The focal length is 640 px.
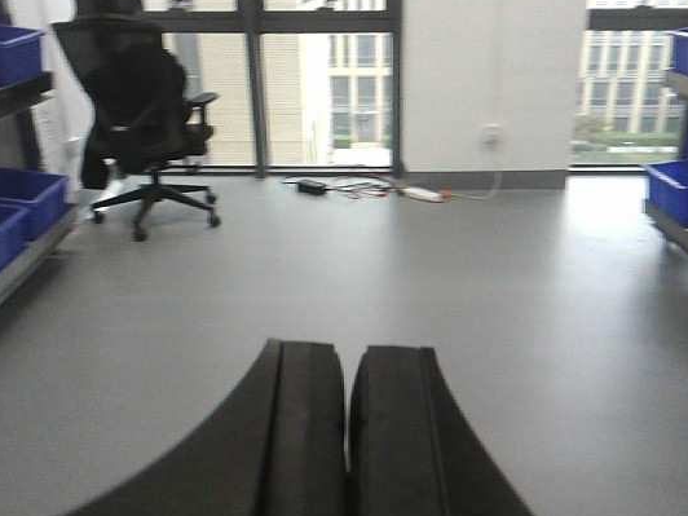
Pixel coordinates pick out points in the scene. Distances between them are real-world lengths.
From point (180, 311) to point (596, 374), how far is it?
1339mm

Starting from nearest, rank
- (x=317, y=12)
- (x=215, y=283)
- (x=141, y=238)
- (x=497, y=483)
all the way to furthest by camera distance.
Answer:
(x=497, y=483) < (x=215, y=283) < (x=141, y=238) < (x=317, y=12)

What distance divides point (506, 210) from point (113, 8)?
1941 millimetres

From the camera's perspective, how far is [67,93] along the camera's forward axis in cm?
304.5

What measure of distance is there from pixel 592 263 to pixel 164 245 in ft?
5.762

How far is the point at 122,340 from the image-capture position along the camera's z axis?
2.096m

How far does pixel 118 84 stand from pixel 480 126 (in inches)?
71.29

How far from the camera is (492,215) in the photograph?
122.11 inches

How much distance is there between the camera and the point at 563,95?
3391 mm

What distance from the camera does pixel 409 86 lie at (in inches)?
135.63

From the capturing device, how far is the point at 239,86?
3630mm

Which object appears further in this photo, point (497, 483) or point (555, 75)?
point (555, 75)

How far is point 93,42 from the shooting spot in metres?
2.637

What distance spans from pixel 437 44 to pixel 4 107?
2.074 m

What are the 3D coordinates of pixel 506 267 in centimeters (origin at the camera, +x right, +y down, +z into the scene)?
(62.5, 3.5, 256.1)

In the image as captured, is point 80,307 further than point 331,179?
No

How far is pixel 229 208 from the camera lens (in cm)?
326.3

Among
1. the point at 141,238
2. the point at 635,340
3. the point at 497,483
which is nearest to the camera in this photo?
the point at 497,483

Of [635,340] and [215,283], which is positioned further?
[215,283]

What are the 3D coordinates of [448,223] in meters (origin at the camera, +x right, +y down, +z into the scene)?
(0.474, -0.160, 3.016)

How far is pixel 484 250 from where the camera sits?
107.17 inches

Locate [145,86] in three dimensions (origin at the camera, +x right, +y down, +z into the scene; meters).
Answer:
(-0.830, -0.720, 2.748)

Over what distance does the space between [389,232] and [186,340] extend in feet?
3.827
